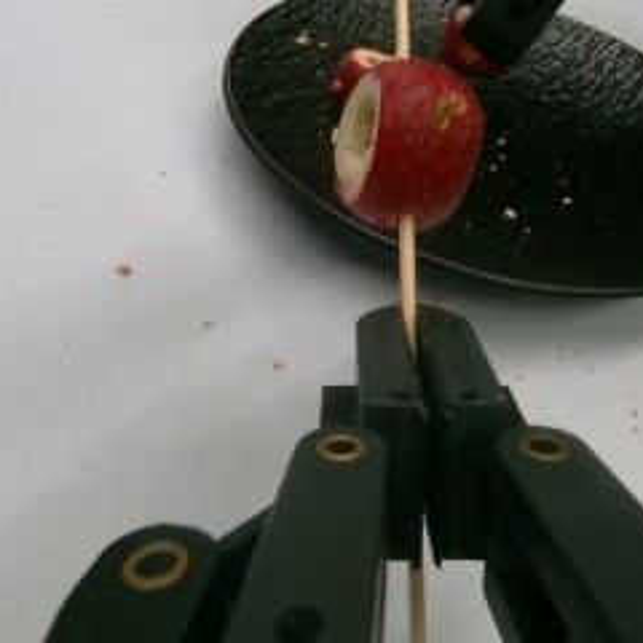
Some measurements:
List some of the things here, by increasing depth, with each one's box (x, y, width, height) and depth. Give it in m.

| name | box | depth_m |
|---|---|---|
| red apple piece | [442, 3, 64, 75] | 0.207 |
| red apple piece | [332, 48, 59, 59] | 0.209 |

